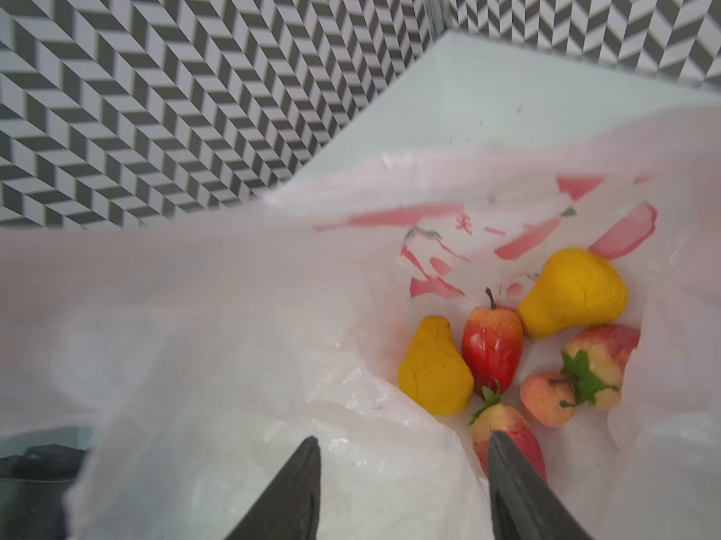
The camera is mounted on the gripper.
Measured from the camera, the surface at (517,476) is 6.9 centimetres away.
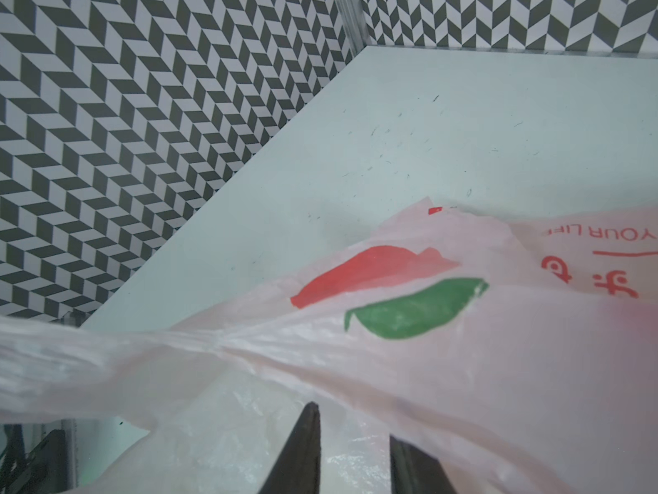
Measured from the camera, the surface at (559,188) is 23.4 centimetres away.
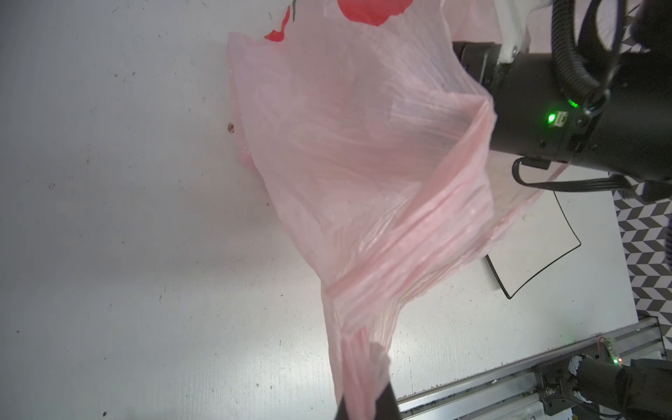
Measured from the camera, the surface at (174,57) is 26.4 centimetres away.
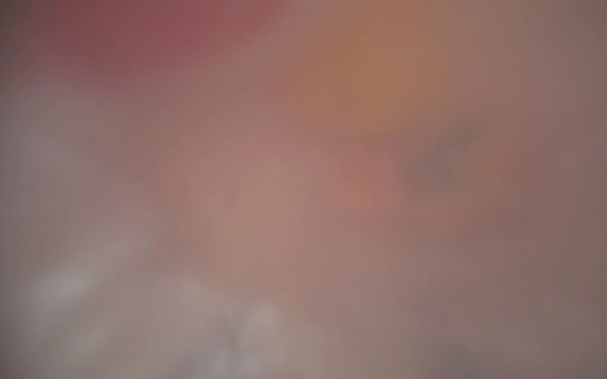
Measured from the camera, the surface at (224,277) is 10.3 centimetres away.
